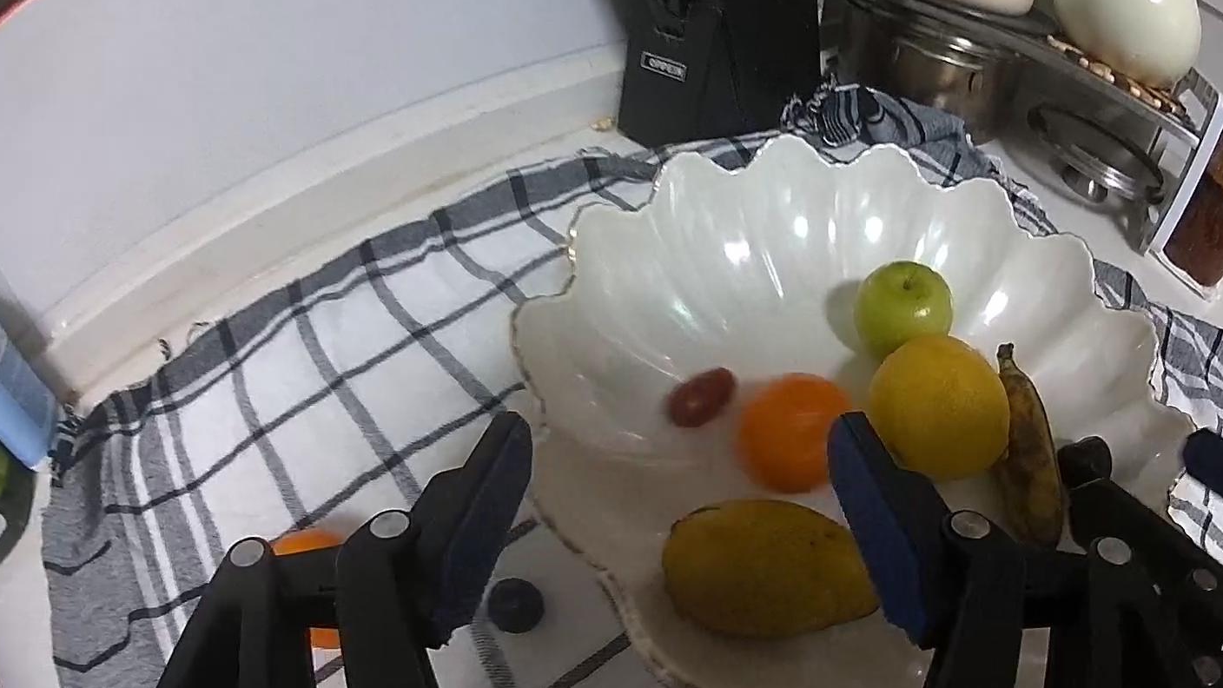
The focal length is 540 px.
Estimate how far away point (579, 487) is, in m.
0.15
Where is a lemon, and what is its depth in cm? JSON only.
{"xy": [940, 405], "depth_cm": 18.1}
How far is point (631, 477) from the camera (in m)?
0.18
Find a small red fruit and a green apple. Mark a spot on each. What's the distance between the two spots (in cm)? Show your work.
Small red fruit: at (704, 396), depth ≈ 21.3 cm
Green apple: at (903, 307), depth ≈ 22.4 cm
Difference in the image plane ≈ 9.7 cm
Depth difference = 22.4 - 21.3 = 1.1 cm
Total distance = √(difference in the image plane² + depth difference²) = √(9.7² + 1.1²) = 9.8 cm
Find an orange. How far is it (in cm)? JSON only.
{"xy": [788, 431], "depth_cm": 18.2}
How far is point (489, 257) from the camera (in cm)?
30.2
